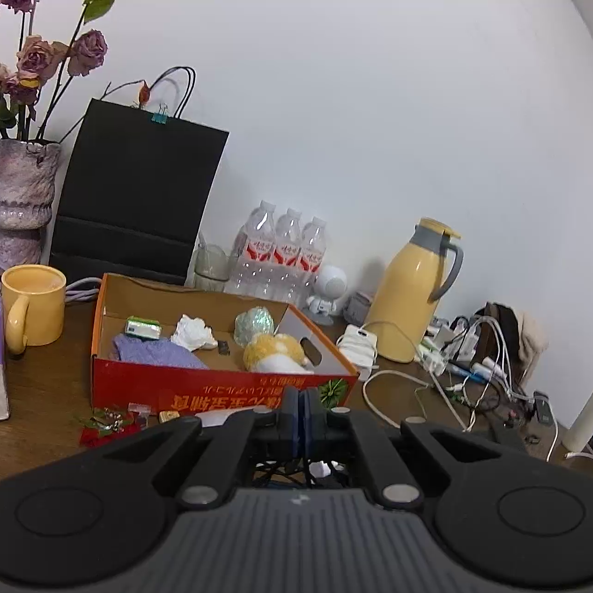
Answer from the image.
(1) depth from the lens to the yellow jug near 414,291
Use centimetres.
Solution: 68.7 centimetres
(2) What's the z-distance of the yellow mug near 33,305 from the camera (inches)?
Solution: 12.4 inches
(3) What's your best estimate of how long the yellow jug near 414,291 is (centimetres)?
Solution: 31.6 centimetres
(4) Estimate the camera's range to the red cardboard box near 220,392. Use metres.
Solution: 0.355 metres
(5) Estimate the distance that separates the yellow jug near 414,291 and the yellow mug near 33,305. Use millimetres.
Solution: 662 millimetres
